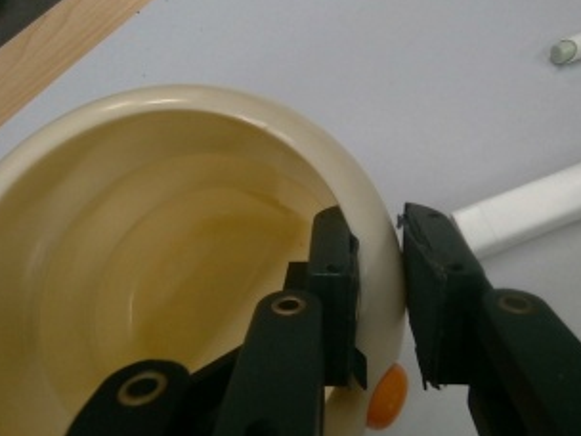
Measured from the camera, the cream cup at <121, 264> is 7 in away.
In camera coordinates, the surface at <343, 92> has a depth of 9 in.
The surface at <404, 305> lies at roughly 4 in from the camera.
